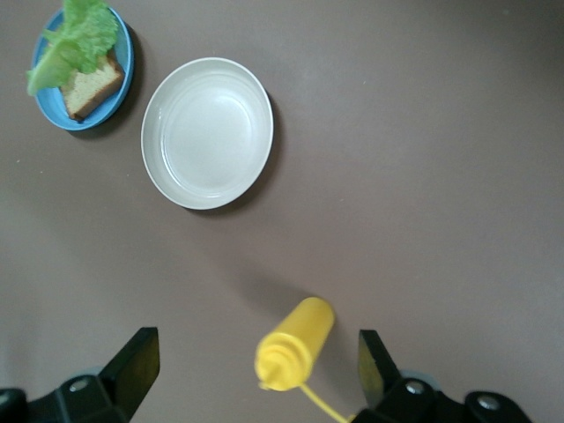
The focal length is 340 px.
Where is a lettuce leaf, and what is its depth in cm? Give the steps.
Location: (85, 37)
Edge pixels: (43, 33), (95, 66)
Span in pixels = √((95 - 43)² + (66 - 33)²) = 62 px
True span ≈ 9.3 cm
Depth = focal length × true span / span in pixels = 340 × 9.3 / 62 = 51.0 cm
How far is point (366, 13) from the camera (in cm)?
40.4
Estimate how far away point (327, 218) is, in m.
0.416
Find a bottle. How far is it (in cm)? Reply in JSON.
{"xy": [288, 352], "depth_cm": 27.6}
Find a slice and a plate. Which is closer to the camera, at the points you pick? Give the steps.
Slice: pixel (85, 92), depth ≈ 51.5 cm
Plate: pixel (208, 122), depth ≈ 46.5 cm
Comparison: 46.5 < 51.5
Closer to the camera: plate
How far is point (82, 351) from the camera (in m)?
0.542
